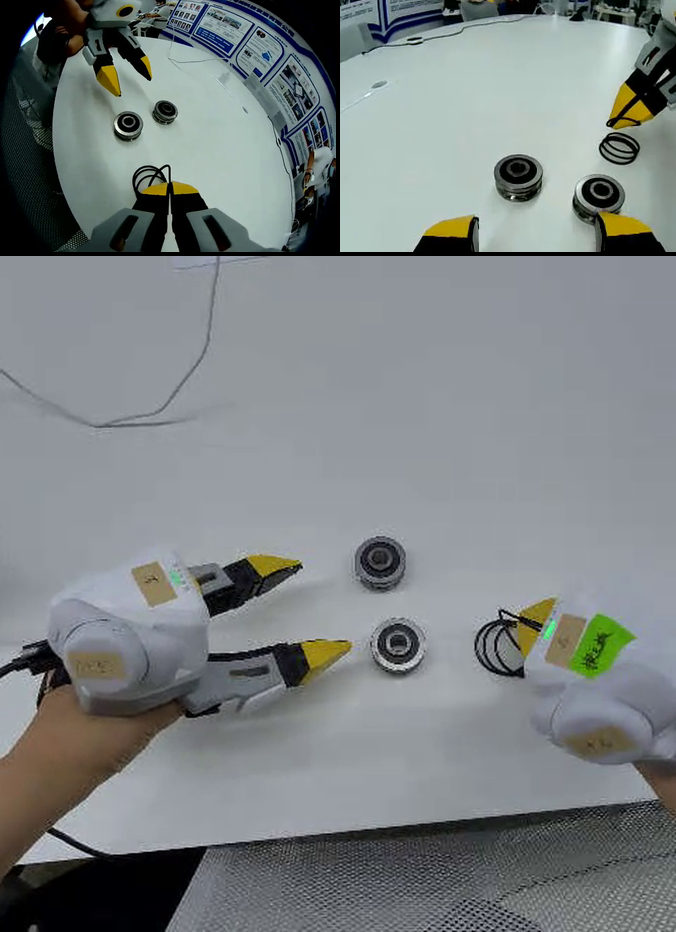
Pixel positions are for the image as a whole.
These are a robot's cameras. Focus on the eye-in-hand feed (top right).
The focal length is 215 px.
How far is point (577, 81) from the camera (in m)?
0.395
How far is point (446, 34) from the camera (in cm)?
89.1
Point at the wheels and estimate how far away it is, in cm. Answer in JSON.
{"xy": [518, 176], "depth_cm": 16.9}
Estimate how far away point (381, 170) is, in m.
0.186
